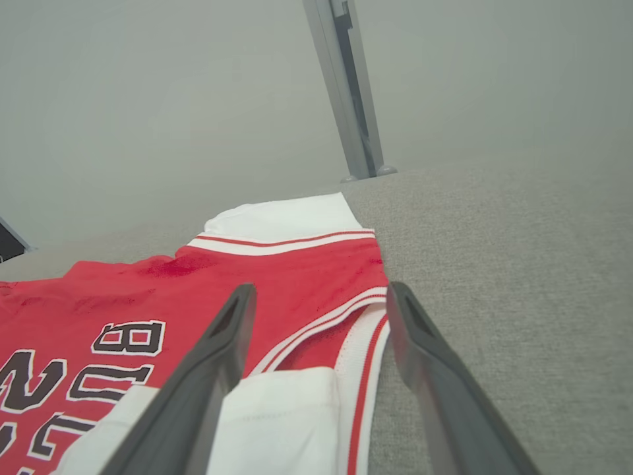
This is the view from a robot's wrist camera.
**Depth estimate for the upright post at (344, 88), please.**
Its depth is about 57.5 centimetres.

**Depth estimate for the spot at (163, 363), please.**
Its depth is about 18.5 centimetres.

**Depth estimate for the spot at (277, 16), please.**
Its depth is about 53.0 centimetres.

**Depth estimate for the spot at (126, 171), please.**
Its depth is about 75.0 centimetres.

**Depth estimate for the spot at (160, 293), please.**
Its depth is about 24.2 centimetres.

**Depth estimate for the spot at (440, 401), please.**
Its depth is about 6.9 centimetres.

